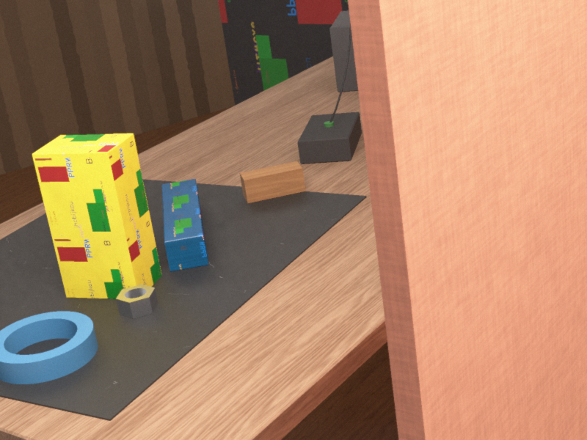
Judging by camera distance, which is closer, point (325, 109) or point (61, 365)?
point (61, 365)

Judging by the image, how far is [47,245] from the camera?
140.5 centimetres

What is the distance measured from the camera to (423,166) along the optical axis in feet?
2.09

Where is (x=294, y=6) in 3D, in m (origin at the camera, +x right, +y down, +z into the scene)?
(0.003, -0.558, 2.798)

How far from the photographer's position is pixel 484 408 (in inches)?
29.51

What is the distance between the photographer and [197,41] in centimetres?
468.8

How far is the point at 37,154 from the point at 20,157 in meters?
3.35

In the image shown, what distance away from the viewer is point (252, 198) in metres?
1.45

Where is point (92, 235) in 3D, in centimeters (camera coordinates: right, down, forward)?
(-22.4, 1.8, 119.7)

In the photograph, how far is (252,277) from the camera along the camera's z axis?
1228mm

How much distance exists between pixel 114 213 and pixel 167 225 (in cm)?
13.7

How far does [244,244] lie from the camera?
1319mm

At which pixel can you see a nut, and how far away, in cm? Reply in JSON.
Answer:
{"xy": [136, 301], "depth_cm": 116.6}

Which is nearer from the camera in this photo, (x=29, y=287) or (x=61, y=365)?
(x=61, y=365)

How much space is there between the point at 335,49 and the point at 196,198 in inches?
23.15

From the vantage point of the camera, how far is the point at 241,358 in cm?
106.1

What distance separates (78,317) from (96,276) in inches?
3.52
